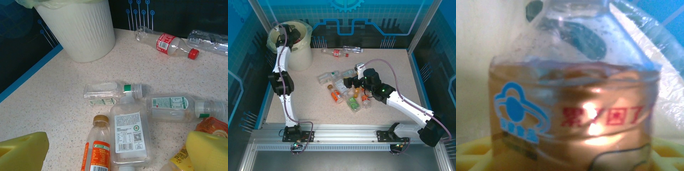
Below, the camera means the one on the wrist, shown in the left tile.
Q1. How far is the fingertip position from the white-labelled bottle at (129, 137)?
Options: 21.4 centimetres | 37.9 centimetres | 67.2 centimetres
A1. 21.4 centimetres

